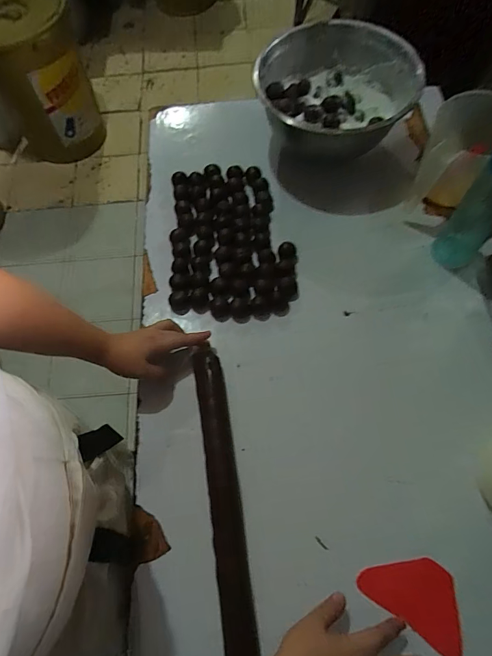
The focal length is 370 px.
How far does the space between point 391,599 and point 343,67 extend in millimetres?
985

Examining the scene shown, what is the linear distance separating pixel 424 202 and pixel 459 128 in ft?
0.475

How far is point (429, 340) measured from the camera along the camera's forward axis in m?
0.647

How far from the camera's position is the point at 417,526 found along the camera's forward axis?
520mm

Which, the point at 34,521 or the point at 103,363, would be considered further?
the point at 103,363

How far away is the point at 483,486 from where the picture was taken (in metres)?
0.515

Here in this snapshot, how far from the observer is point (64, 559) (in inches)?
11.84

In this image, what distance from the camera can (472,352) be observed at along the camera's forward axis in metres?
0.635

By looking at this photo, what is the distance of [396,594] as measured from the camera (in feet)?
1.601

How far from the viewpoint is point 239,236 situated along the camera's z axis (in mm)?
720

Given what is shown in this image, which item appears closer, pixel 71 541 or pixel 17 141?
pixel 71 541

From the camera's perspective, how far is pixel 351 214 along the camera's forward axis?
0.767 meters

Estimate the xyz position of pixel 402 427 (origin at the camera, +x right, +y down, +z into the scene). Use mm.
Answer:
(239, 154, 579)

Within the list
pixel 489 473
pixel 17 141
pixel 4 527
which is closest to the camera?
pixel 4 527

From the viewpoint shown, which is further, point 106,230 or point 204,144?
point 106,230

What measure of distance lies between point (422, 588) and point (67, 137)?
75.49 inches

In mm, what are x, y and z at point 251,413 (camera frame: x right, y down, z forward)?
(8, 139, 601)

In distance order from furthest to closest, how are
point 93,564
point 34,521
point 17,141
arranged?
point 17,141, point 93,564, point 34,521

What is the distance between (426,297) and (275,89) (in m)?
0.518

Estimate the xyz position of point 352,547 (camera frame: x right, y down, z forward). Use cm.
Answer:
(14.7, 30.7, 51.6)

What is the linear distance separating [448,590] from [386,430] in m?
0.213

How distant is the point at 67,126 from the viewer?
1.587m

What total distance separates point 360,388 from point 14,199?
68.92 inches
